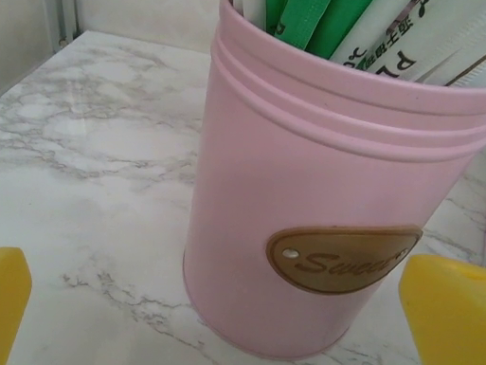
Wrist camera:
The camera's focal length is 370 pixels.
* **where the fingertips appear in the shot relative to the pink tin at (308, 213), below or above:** Below
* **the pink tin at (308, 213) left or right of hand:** Right
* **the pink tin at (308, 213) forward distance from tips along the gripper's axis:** 28 mm
